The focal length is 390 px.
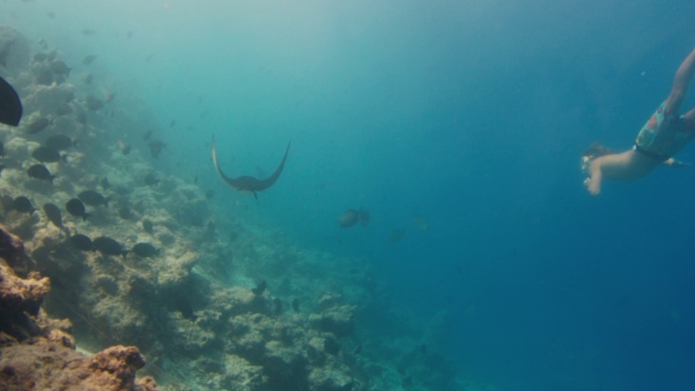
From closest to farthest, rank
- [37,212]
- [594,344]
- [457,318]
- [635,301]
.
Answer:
1. [37,212]
2. [457,318]
3. [594,344]
4. [635,301]

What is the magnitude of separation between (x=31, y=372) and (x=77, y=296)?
4.95 meters

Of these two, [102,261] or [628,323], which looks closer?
[102,261]

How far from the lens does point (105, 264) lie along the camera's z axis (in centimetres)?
751

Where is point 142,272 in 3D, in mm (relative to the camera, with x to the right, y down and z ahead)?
(-3967, 1494, 8159)

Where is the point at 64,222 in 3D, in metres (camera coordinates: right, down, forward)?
(-6.39, 0.58, 9.59)

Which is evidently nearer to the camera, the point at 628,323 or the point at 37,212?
the point at 37,212

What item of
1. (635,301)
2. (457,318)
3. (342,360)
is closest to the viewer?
(342,360)

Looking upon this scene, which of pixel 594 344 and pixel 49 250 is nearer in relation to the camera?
pixel 49 250

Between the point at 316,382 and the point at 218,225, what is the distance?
15799mm

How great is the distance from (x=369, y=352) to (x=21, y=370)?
665 inches

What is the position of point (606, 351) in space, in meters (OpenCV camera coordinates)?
(35.20, 20.99, 49.73)

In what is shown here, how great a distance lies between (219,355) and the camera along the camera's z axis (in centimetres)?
861

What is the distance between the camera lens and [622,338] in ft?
175

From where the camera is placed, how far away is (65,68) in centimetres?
1214

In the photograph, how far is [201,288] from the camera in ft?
33.5

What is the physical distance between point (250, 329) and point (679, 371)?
68895 mm

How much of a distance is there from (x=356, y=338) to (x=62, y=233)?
528 inches

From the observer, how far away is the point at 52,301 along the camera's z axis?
6786 mm

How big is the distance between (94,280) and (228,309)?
3643mm

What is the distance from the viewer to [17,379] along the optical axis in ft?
8.82

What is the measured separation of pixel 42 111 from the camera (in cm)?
1568

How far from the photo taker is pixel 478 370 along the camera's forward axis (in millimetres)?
31217
